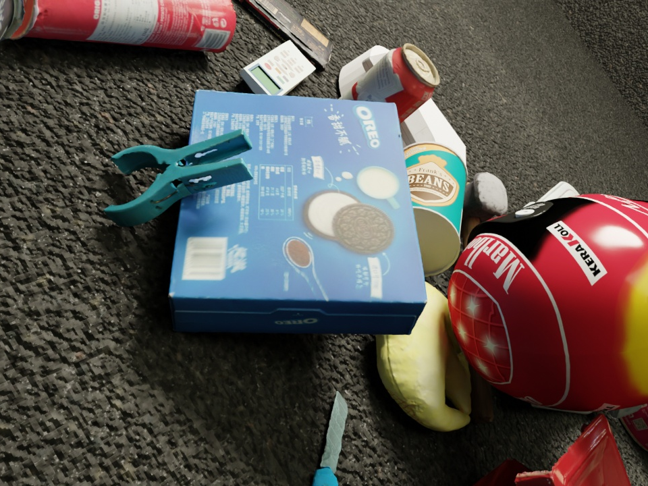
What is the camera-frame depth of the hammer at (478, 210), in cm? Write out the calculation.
Edge pixels: (489, 173), (473, 416)
Physical size across the line of sight ≈ 30.2 cm
Apparent size = √((489 − 473)² + (416 − 173)²) = 244 px
Focal length ≈ 620 px
Depth = focal length × physical size ÷ apparent size = 620 × 30.2 ÷ 244 = 76.7 cm
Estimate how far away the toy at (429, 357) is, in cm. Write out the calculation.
Edge pixels: (425, 285), (470, 420)
Physical size across the line of sight ≈ 14.8 cm
Apparent size = √((470 − 425)² + (420 − 285)²) = 142 px
Depth = focal length × physical size ÷ apparent size = 620 × 14.8 ÷ 142 = 64.6 cm
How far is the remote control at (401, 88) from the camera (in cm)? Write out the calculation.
Edge pixels: (357, 100), (416, 46)
Physical size across the line of sight ≈ 10.6 cm
Apparent size = √((416 − 357)² + (100 − 46)²) = 80 px
Depth = focal length × physical size ÷ apparent size = 620 × 10.6 ÷ 80 = 82.2 cm
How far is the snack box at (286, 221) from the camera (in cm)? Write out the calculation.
Edge pixels: (171, 261), (422, 260)
Physical size across the line of sight ≈ 22.1 cm
Apparent size = √((422 − 171)² + (261 − 260)²) = 251 px
Depth = focal length × physical size ÷ apparent size = 620 × 22.1 ÷ 251 = 54.6 cm
